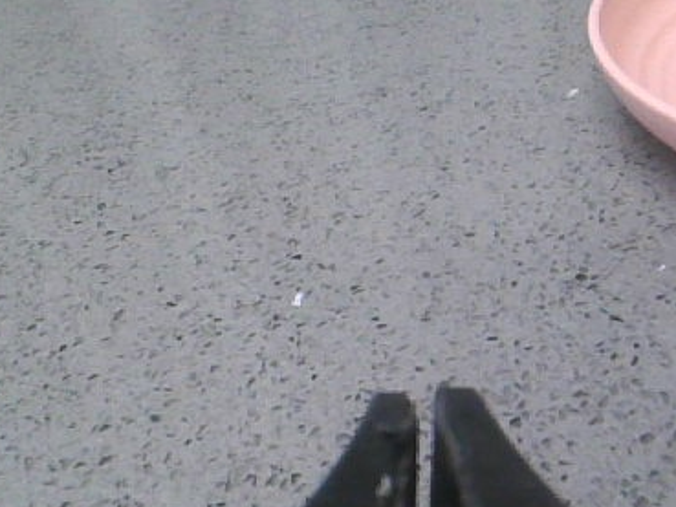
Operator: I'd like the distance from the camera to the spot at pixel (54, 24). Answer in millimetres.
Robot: About 452 millimetres.
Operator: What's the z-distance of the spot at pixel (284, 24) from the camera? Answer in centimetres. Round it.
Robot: It's roughly 39 centimetres from the lens.
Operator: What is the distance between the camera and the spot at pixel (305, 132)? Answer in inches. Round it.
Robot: Close to 12 inches.
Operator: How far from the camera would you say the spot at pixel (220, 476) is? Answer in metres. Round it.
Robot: The spot at pixel (220, 476) sits about 0.19 metres away.
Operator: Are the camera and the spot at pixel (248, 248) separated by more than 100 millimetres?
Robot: yes
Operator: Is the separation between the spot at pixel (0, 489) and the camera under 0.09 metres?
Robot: no
